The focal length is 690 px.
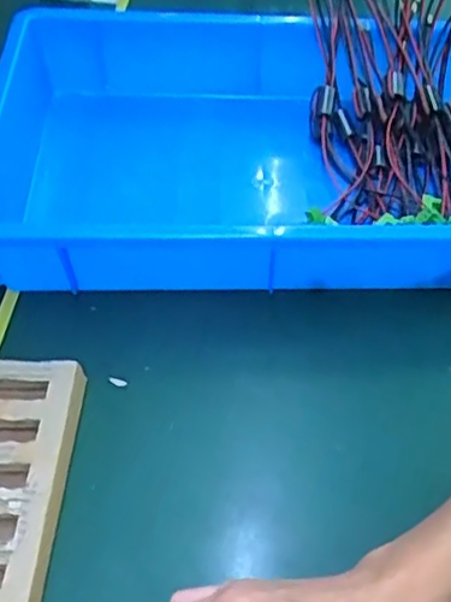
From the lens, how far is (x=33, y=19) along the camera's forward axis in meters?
0.62

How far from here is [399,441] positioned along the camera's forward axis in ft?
1.54

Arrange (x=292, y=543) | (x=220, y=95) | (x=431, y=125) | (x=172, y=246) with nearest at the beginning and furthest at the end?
(x=292, y=543) < (x=172, y=246) < (x=431, y=125) < (x=220, y=95)

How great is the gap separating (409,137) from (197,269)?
0.23 meters

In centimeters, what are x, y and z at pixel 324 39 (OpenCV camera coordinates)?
(8.7, -22.3, 61.9)

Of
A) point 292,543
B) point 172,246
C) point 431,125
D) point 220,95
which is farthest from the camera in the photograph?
point 220,95

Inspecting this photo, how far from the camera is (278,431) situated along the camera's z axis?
47.5 cm

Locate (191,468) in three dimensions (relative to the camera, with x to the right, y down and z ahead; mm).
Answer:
(-22, 111, 452)

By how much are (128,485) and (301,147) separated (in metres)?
0.35

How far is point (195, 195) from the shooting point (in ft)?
2.10

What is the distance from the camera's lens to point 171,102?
67.3 cm

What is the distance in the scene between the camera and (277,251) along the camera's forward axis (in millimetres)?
486

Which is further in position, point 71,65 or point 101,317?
point 71,65

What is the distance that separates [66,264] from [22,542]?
19.4 centimetres

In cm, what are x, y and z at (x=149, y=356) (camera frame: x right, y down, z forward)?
(-5.3, 4.1, 50.2)

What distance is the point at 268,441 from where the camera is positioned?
1.541 feet

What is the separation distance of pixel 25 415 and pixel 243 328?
0.17 metres

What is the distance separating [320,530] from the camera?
424 mm

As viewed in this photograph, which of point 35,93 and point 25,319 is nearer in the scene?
point 25,319

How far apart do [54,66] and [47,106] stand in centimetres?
3.6

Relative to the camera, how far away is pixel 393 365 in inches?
19.83

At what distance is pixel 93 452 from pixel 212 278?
0.15 meters
